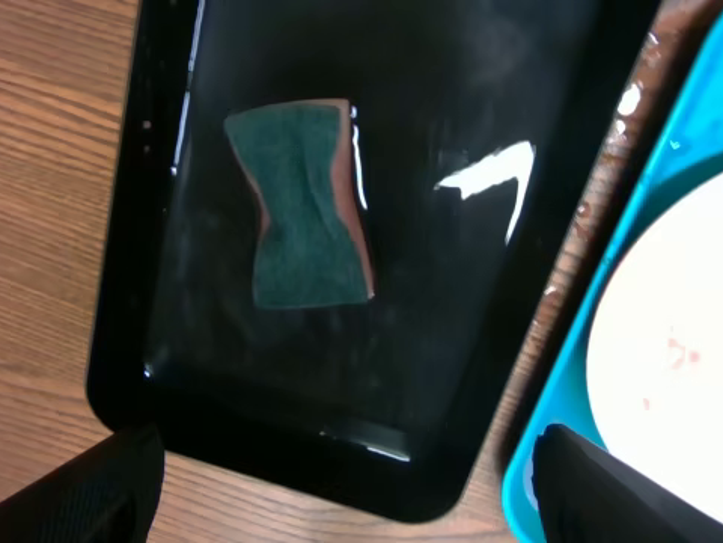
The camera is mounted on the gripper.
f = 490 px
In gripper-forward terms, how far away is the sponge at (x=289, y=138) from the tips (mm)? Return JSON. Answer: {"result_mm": 136}
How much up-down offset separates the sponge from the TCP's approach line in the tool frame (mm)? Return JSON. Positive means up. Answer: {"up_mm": 33}
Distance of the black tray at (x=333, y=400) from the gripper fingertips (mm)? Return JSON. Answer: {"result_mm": 172}
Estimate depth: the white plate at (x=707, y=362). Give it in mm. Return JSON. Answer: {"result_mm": 235}
